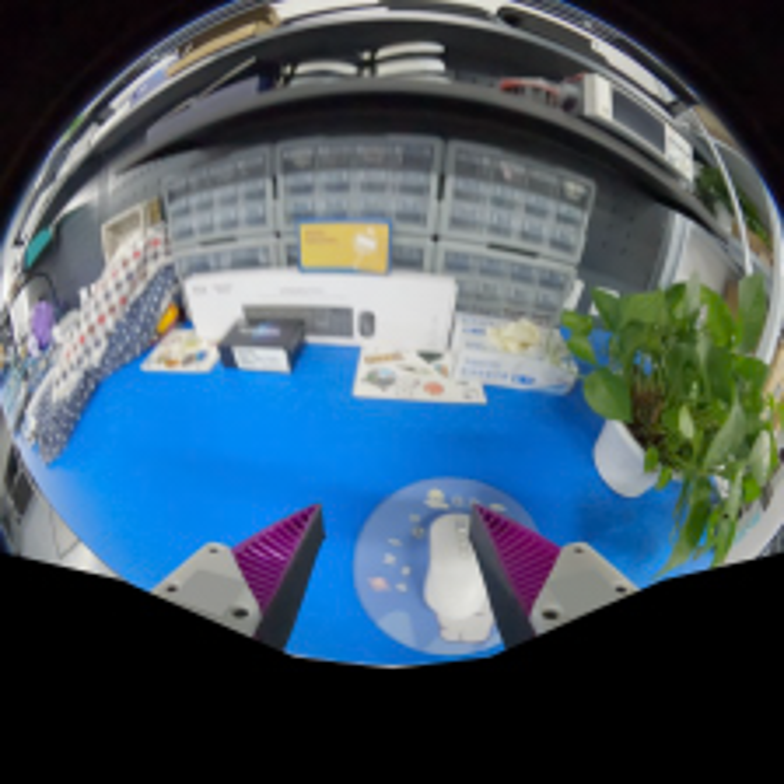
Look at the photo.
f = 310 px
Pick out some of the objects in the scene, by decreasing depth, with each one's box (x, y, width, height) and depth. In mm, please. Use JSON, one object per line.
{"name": "sticker sheet", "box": [140, 329, 77, 42], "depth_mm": 536}
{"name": "white keyboard box", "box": [186, 270, 272, 80], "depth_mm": 513}
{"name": "sticker sheet", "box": [354, 346, 132, 60], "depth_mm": 508}
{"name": "small black box", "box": [220, 318, 84, 56], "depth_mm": 473}
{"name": "yellow box", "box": [301, 220, 91, 53], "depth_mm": 437}
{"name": "clear plastic drawer cabinet", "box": [164, 147, 109, 101], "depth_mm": 431}
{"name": "clear plastic drawer cabinet", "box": [441, 140, 154, 126], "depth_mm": 415}
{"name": "clear plastic drawer cabinet", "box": [276, 136, 165, 98], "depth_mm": 413}
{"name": "round blue mouse pad", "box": [354, 480, 182, 178], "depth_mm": 286}
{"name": "white computer mouse", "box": [424, 514, 70, 126], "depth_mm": 261}

